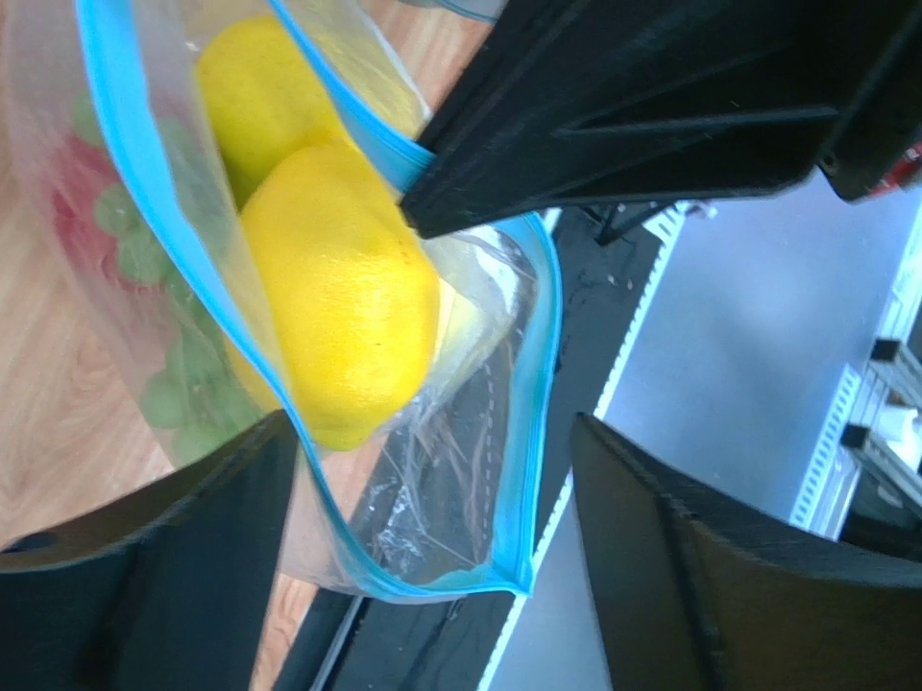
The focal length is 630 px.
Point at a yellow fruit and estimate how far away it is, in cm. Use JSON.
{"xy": [340, 260], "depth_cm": 16.0}
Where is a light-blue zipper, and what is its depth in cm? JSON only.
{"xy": [400, 159], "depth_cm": 12.5}
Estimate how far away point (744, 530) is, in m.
0.081
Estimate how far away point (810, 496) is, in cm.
68.0
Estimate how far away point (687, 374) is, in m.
0.540
